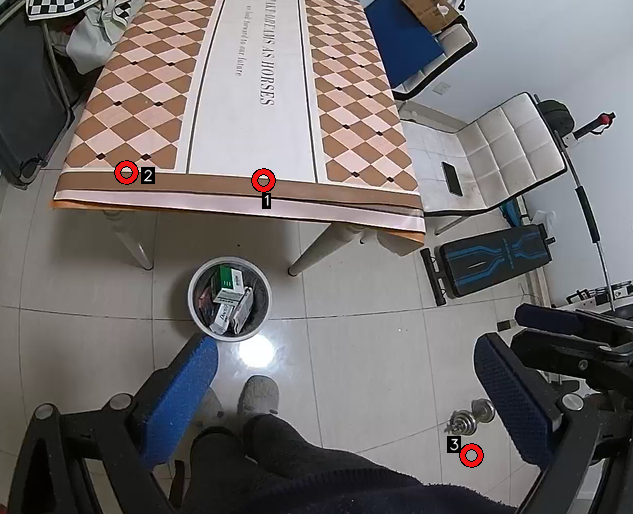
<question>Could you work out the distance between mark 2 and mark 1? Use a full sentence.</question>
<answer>Mark 1 lies at a distance from mark 2 of about 213 millimeters.</answer>
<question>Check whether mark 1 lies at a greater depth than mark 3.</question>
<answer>no</answer>
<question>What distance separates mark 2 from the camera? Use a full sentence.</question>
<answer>The camera is separated from mark 2 by 383 millimeters.</answer>
